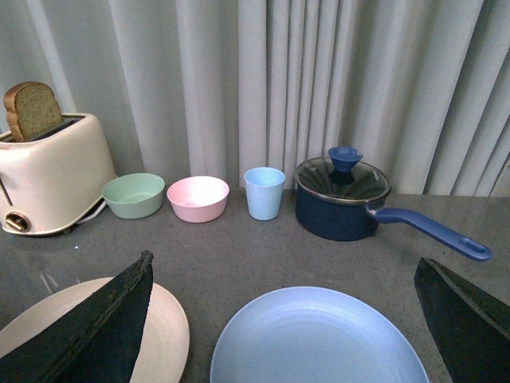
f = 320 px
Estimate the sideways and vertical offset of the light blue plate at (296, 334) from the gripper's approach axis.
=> right: 4.2 centimetres, then down: 26.7 centimetres
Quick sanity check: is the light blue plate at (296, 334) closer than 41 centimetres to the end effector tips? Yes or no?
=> yes
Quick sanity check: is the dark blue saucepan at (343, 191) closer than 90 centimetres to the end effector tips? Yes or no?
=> yes
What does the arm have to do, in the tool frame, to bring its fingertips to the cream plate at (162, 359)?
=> left: 11.0 centimetres, then down: 25.8 centimetres, then forward: 13.2 centimetres
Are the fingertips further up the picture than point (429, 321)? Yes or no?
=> yes
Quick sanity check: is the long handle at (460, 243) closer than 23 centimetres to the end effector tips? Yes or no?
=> no
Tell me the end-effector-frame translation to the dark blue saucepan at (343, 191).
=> right: 13.5 centimetres, then down: 18.7 centimetres, then forward: 38.0 centimetres
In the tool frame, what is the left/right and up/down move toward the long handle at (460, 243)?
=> right: 25.4 centimetres, then down: 18.5 centimetres
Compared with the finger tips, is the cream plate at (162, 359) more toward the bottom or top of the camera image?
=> bottom
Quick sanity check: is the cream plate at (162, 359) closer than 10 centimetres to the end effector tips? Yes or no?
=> no
